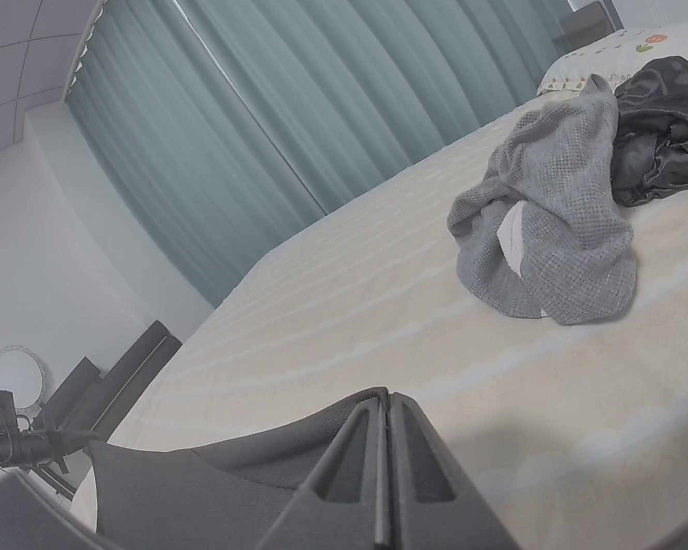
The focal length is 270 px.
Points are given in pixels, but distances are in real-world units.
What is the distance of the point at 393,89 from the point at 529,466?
1.366 m

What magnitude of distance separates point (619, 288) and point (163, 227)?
2602mm

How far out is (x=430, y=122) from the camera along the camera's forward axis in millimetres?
1104

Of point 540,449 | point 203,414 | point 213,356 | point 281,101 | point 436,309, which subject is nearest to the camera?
point 540,449

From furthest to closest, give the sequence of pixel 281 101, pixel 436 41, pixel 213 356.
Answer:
pixel 281 101 → pixel 436 41 → pixel 213 356

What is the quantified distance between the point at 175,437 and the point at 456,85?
1.504 m

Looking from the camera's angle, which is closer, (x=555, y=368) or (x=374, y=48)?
(x=555, y=368)

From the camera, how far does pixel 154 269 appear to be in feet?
7.093

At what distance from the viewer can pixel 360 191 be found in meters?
1.418

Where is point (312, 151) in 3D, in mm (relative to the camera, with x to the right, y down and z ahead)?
(-183, -658, 1360)

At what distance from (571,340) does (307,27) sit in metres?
1.497

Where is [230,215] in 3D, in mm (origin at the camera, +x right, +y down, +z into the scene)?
(-788, -398, 1783)

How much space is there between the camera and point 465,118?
3.439 ft

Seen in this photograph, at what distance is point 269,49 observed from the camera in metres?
1.075

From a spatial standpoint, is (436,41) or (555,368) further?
(436,41)

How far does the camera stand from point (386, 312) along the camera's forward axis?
30.5 centimetres

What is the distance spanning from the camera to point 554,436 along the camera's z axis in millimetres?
105

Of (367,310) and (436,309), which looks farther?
(367,310)

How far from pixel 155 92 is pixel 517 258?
2.182 m

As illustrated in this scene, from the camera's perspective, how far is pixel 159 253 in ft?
7.308

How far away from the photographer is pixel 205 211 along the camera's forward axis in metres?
1.825

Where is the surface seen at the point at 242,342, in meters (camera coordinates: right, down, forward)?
(-0.210, 0.140, 0.539)

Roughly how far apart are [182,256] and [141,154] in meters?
0.909
